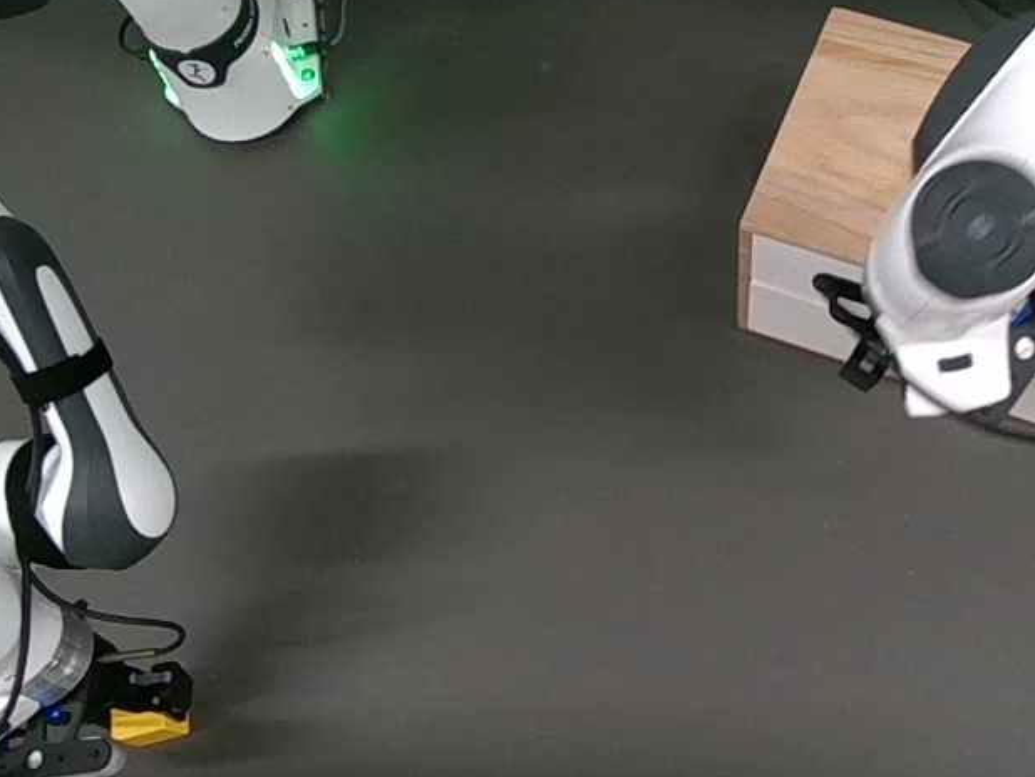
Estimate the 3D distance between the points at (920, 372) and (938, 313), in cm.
11.4
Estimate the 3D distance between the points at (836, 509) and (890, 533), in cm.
5.7
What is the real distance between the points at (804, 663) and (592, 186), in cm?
57.0
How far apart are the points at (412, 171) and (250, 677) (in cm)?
57.9
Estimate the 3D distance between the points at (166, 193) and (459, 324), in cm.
39.0
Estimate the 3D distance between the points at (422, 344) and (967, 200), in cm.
76.7
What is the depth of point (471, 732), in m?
1.025
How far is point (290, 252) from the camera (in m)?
1.213
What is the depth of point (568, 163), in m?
1.232
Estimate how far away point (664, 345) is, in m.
1.155
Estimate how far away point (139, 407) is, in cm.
115.6
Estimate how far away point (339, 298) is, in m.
1.190
